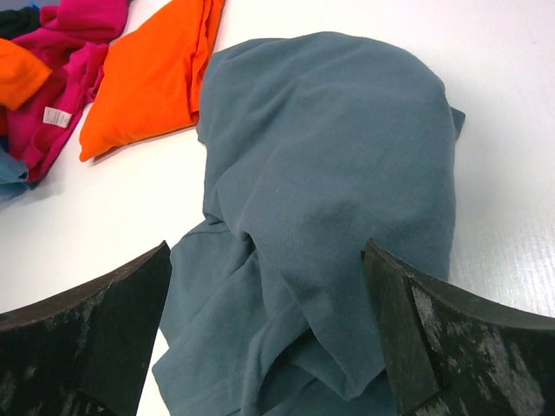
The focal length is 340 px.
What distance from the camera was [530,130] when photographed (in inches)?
7.90

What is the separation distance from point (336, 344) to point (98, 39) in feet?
2.06

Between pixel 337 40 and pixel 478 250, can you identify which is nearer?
pixel 478 250

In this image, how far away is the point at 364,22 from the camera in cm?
29.5

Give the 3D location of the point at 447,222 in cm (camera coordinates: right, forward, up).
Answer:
(8.0, 16.1, -0.6)

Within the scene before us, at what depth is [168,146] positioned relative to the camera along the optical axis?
15.34 inches

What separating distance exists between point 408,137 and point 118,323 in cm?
14.8

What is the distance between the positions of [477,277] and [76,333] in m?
0.20

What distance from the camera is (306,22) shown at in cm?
33.4

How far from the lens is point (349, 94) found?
19.6 cm

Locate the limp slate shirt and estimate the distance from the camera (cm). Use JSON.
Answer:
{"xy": [347, 147], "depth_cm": 17.8}

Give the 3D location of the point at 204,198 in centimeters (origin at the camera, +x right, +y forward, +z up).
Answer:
(-6.3, 28.6, 1.0)

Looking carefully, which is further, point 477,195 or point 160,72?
point 160,72

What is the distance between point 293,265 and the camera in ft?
0.52

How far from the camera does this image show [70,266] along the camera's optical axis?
16.59 inches

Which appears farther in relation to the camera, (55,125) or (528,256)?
(55,125)

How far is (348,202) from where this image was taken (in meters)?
0.16
